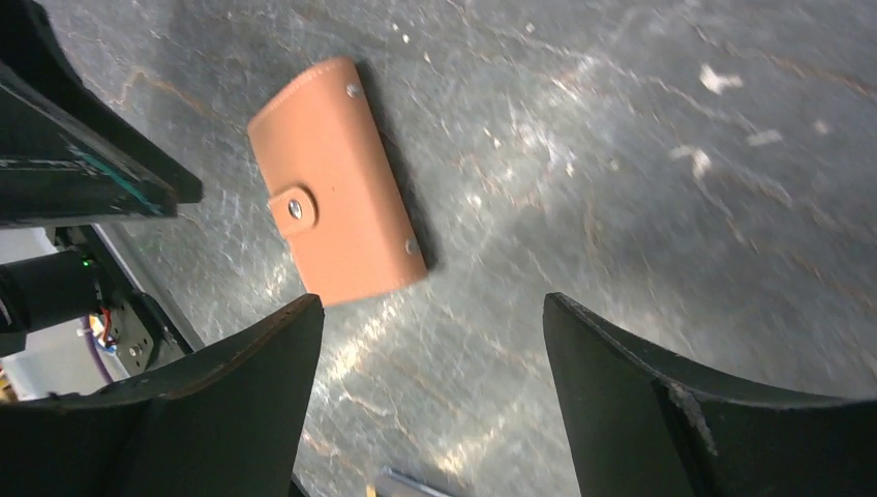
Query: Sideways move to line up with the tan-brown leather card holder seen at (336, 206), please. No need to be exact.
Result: 4 cm to the left
